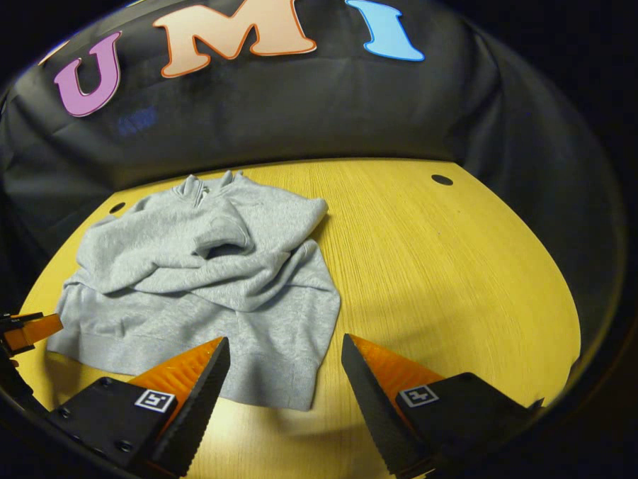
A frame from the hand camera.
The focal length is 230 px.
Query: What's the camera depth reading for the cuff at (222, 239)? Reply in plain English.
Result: Roughly 22.9 cm.
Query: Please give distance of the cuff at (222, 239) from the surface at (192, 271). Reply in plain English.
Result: 5.4 cm or so.
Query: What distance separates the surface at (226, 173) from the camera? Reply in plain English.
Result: About 44.7 cm.
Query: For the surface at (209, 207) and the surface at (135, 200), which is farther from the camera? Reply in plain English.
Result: The surface at (135, 200), it's more distant.
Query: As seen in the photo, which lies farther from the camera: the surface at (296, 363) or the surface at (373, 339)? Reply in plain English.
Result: the surface at (373, 339)
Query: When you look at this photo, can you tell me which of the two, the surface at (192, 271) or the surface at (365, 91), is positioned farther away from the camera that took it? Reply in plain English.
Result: The surface at (365, 91) is further away.
